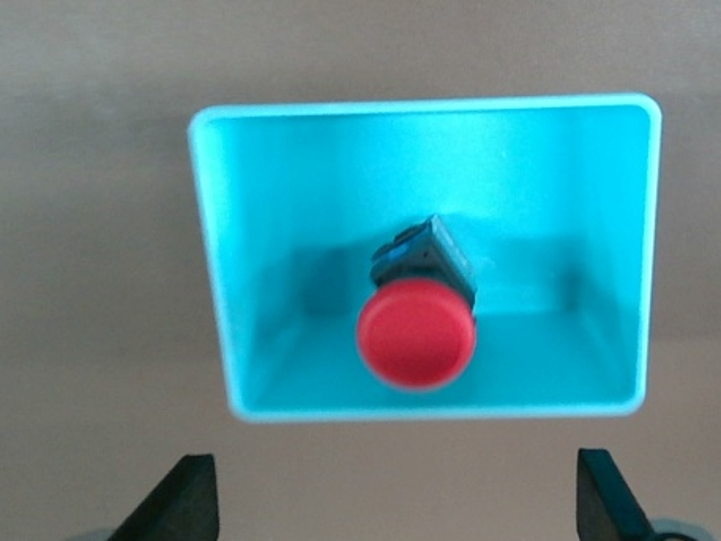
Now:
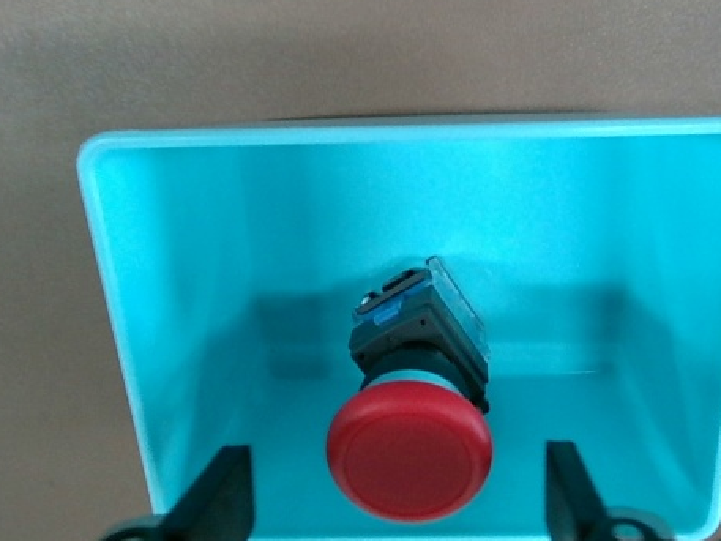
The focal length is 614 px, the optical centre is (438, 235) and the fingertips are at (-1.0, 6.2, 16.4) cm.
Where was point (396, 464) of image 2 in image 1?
[405, 342]
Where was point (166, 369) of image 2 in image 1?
[239, 284]
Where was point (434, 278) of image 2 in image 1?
[434, 228]
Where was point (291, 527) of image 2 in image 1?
[323, 403]
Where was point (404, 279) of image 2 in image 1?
[411, 230]
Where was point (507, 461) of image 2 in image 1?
[489, 367]
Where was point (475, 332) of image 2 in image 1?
[466, 271]
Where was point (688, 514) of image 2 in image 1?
[622, 391]
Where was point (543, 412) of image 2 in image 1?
[520, 339]
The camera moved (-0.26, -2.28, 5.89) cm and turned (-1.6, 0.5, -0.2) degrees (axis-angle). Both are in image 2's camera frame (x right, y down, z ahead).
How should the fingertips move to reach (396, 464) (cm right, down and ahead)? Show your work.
In image 1: (405, 342)
Lens distortion: small
Without the rotation = (405, 342) rotated by (1.6, -0.5, 0.2) degrees = (399, 324)
Disparity in y = 324 - 464 = -140 px
Pixels from centre = 324 - 235 = 89 px
Depth = (focal length * move down - pixels from centre * move ahead) / disparity = (614 * (-2.28) - 89 * 5.89) / (-140) = (-1399.92 - 524.21) / (-140) = -1924.13 / (-140) = 13.7 cm
Right of the camera = (x - centre x) * depth / focal length = (396 - 438) * 13.7 / 614 = -0.9 cm
Down from the camera = (y - centre y) * depth / focal length = (464 - 235) * 13.7 / 614 = 5.1 cm
From the fingertips = (right, down, depth) - fingertips = (-0.9, 5.1, 13.7) - (-1.0, 6.2, 16.4) = (0.1, -1.1, -2.7) cm
If I closed now, would that point be between the fingertips? maybe
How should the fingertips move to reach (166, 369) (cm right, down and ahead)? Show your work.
In image 1: (239, 284)
Lens distortion: small
Without the rotation = (239, 284) rotated by (1.6, -0.5, 0.2) degrees = (233, 266)
Disparity in y = 266 - 369 = -103 px
Pixels from centre = 266 - 235 = 31 px
Depth = (focal length * move down - pixels from centre * move ahead) / disparity = (614 * (-2.28) - 31 * 5.89) / (-103) = (-1399.92 - 182.59) / (-103) = -1582.51 / (-103) = 15.4 cm
Right of the camera = (x - centre x) * depth / focal length = (166 - 438) * 15.4 / 614 = -6.8 cm
Down from the camera = (y - centre y) * depth / focal length = (369 - 235) * 15.4 / 614 = 3.4 cm
From the fingertips = (right, down, depth) - fingertips = (-6.8, 3.4, 15.4) - (-1.0, 6.2, 16.4) = (-5.8, -2.8, -1.0) cm
If I closed now, would that point be between the fingertips? no
